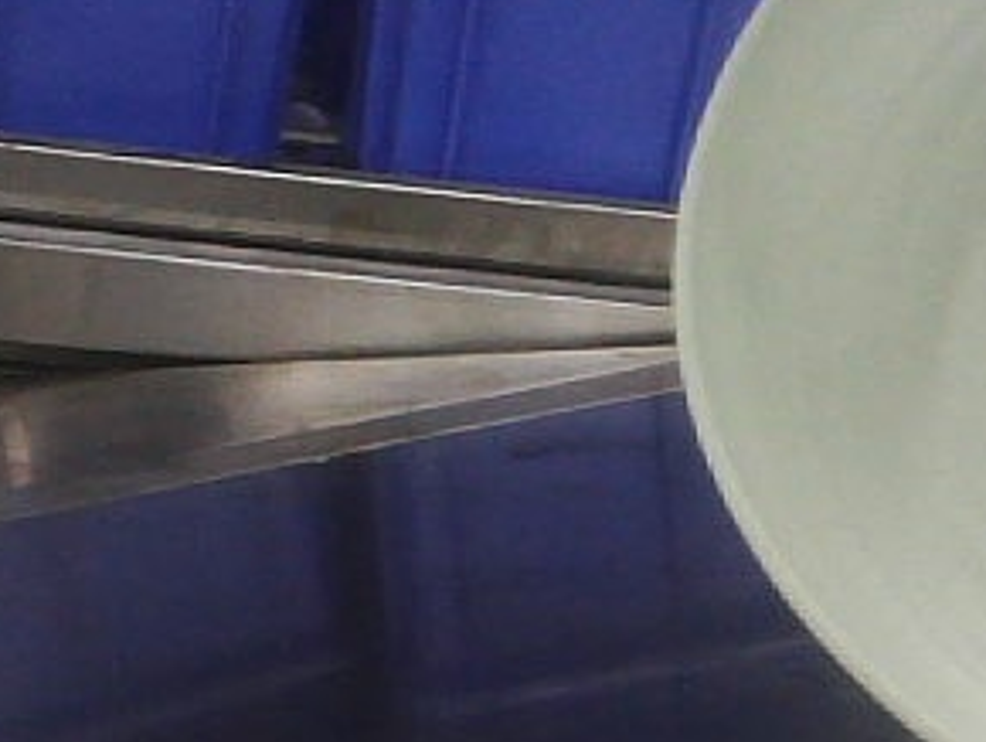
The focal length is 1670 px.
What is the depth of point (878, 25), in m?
0.292
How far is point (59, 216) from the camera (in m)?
0.671
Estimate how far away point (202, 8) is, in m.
0.738
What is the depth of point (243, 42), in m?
0.741
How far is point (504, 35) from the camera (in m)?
0.695
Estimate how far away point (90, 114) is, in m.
0.745
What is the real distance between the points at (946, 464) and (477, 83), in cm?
48.2
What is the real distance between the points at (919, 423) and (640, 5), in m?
0.486
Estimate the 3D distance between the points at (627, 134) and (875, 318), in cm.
46.5
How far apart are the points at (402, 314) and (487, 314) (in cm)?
3.4
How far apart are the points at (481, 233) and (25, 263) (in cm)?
18.6
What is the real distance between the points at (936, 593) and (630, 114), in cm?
50.9
